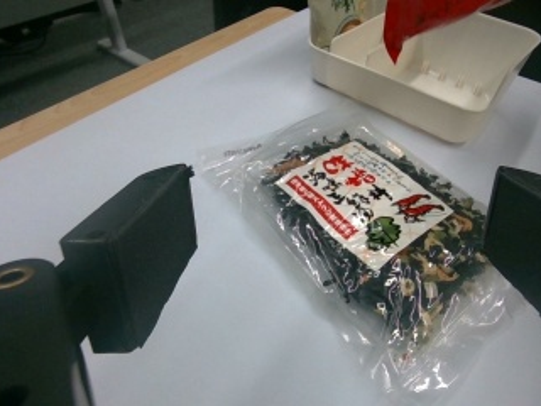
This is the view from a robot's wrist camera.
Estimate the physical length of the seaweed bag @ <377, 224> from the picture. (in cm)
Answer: 26.6
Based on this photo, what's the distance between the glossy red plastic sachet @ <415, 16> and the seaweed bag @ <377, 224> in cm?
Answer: 14.9
